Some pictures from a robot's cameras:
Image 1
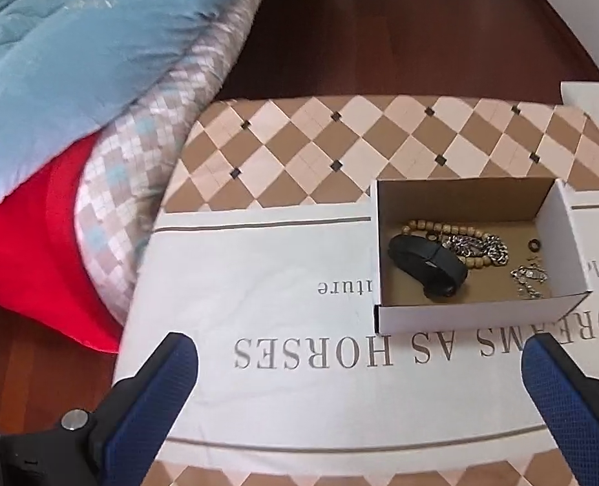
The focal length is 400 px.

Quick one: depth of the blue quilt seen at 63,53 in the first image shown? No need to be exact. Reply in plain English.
43 centimetres.
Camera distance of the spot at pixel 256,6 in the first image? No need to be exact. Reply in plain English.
Around 79 centimetres.
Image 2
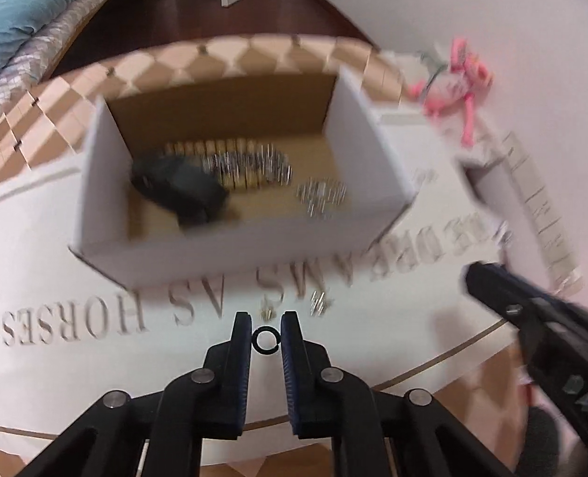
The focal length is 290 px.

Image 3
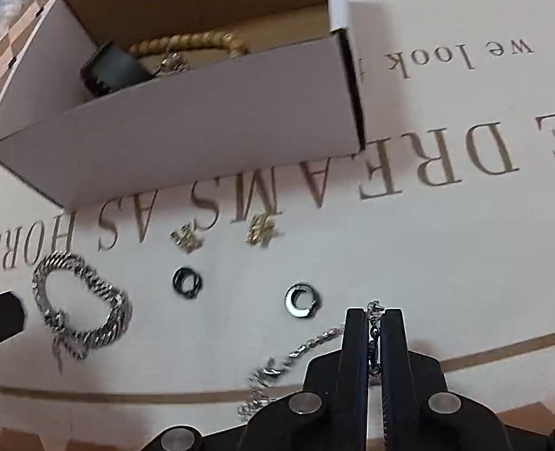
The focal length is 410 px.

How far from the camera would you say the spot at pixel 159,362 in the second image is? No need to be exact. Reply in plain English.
It's 16 centimetres away.
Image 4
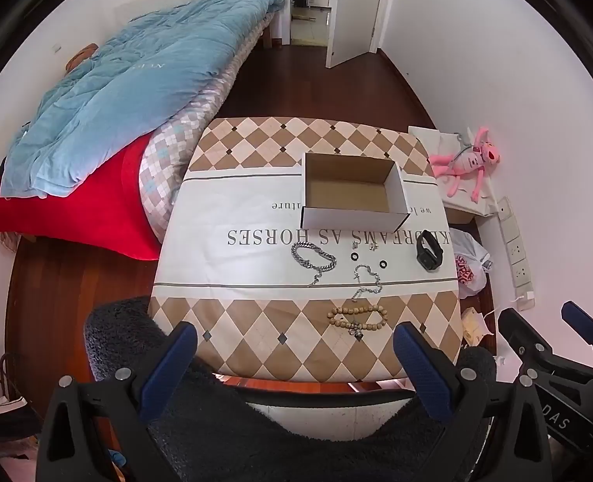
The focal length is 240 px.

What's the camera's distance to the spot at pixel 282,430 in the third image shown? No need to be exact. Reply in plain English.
It's about 7 centimetres away.
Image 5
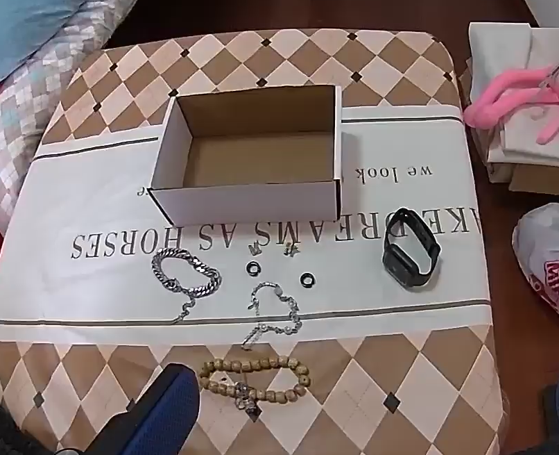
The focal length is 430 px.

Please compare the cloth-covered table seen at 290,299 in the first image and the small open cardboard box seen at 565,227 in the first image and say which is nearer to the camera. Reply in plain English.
Looks like the small open cardboard box.
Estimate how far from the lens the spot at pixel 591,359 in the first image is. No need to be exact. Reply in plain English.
Depth: 29 centimetres.
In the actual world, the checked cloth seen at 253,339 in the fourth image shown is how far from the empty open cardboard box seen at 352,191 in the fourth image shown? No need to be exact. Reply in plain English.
33 centimetres
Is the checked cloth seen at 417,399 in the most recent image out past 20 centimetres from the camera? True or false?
true
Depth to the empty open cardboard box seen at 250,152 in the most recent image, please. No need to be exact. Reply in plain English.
It's about 48 centimetres away.
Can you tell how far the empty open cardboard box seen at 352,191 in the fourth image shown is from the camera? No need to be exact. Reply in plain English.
Close to 46 centimetres.
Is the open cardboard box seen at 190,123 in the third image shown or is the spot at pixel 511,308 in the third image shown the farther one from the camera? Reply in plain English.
The open cardboard box seen at 190,123 in the third image shown lies farther out.
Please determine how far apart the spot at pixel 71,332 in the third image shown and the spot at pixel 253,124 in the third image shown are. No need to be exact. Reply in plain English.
I'd say 14 centimetres.
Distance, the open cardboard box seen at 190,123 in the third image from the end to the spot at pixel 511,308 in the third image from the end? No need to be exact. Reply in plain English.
14 centimetres
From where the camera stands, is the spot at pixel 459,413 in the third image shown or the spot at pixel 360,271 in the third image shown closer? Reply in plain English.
The spot at pixel 459,413 in the third image shown, it seems.
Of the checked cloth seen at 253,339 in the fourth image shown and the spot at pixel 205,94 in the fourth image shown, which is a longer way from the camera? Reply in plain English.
Farther: the spot at pixel 205,94 in the fourth image shown
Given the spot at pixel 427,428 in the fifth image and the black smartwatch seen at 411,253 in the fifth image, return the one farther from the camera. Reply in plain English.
The black smartwatch seen at 411,253 in the fifth image is more distant.
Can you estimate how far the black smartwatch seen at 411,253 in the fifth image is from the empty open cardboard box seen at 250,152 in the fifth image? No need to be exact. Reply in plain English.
Around 21 centimetres.
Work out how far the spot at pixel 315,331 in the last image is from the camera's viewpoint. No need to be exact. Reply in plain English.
Roughly 38 centimetres.
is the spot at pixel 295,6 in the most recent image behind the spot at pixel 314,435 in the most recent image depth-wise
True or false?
true
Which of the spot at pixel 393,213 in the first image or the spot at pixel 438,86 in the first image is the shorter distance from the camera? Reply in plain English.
The spot at pixel 393,213 in the first image is in front.
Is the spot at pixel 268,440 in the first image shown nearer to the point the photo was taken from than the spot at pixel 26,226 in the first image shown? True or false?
true
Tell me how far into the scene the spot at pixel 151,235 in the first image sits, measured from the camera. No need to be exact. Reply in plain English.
Looks like 45 centimetres.
